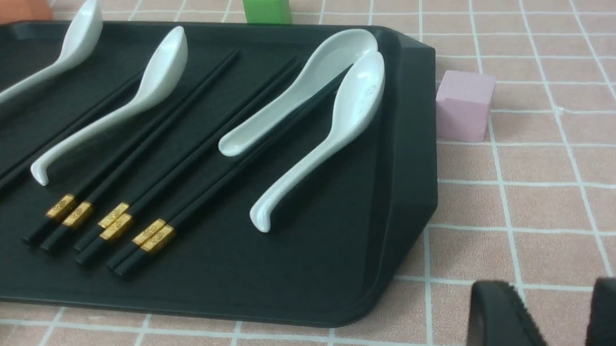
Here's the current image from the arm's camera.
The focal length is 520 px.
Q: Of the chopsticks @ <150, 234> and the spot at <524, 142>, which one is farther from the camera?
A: The spot at <524, 142>.
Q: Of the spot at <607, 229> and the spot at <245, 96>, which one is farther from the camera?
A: The spot at <245, 96>.
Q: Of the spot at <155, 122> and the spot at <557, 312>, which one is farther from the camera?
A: The spot at <155, 122>.
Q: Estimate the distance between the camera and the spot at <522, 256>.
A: 0.325 meters.
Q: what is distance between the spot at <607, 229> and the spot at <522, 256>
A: 0.064 meters.
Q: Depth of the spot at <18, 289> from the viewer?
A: 0.329 meters.
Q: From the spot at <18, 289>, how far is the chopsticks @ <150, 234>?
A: 0.084 meters.
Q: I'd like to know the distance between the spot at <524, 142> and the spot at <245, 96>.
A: 0.237 meters.
